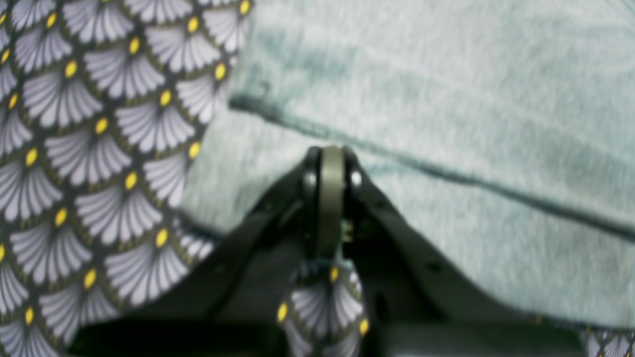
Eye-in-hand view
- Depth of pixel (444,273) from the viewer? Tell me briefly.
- Somewhere near 6.1 centimetres.
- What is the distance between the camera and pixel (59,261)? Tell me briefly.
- 11.2 centimetres, roughly.
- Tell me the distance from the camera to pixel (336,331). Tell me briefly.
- Looks like 12.5 centimetres.
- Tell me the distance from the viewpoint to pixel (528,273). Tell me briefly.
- Roughly 14.6 centimetres from the viewpoint.
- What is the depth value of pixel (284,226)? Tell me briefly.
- Looks like 8.2 centimetres.
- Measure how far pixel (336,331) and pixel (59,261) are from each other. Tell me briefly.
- About 12.1 centimetres.
